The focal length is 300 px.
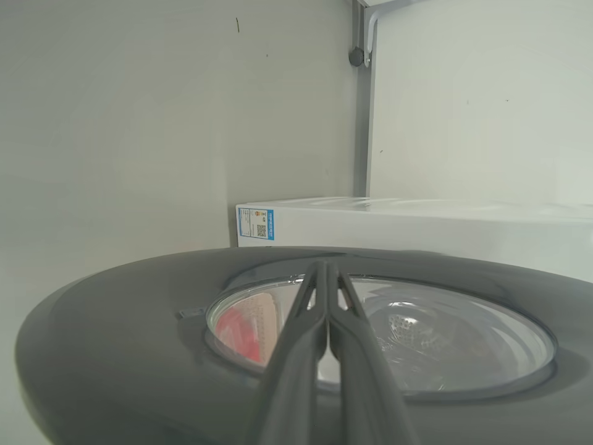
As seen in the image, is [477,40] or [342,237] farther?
[477,40]

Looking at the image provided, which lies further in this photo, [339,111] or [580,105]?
[339,111]

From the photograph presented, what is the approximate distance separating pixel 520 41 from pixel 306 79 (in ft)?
1.84

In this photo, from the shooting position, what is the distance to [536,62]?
0.71 meters

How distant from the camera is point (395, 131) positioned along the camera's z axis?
976 mm

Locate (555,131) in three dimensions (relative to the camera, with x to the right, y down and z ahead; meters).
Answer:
(0.637, -0.227, 0.687)

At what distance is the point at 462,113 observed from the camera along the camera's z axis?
83.4cm

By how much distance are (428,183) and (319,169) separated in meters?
0.34

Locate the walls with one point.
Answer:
(81, 123)

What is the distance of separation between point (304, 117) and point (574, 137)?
67.4 centimetres

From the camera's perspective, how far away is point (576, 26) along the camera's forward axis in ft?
2.12

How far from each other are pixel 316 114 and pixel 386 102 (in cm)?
27.4

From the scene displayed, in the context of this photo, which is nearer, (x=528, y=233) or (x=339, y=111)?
(x=528, y=233)

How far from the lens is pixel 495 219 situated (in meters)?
0.36

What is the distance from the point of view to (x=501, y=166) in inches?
30.38

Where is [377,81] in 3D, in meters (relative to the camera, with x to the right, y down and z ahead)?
(0.273, -0.469, 1.007)

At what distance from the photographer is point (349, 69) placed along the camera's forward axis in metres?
1.00

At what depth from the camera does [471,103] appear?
81.7 centimetres
